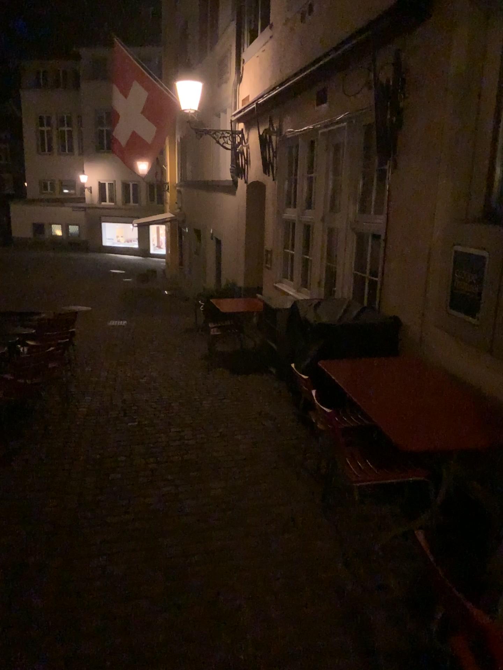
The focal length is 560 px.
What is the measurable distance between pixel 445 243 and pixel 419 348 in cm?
90

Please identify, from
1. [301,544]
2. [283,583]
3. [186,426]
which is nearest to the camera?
[283,583]

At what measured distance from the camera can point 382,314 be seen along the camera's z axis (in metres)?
4.86

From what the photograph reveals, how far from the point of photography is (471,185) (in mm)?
3461

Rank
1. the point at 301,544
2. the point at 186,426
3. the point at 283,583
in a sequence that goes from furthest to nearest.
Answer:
the point at 186,426 > the point at 301,544 > the point at 283,583

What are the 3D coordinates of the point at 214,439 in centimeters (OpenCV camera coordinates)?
(-29, 91, 452)

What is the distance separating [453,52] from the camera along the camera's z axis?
11.8 ft

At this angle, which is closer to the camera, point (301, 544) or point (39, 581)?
point (39, 581)

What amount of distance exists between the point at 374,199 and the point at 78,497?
338 centimetres

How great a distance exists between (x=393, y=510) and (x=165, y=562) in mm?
1361

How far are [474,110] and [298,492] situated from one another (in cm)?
260

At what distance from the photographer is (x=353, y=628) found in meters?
2.28

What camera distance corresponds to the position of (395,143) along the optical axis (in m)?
4.46

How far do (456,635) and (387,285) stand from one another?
355 centimetres

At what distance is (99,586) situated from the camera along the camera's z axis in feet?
8.49

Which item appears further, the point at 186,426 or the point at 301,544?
the point at 186,426

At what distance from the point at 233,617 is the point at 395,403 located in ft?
4.54

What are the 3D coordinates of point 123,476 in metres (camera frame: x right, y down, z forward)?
(-0.87, 1.01, 3.81)

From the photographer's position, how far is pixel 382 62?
454cm

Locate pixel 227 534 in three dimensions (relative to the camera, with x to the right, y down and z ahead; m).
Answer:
(-0.12, 1.12, 3.03)

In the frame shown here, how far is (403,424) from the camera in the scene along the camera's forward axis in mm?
2789

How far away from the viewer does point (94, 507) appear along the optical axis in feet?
11.0
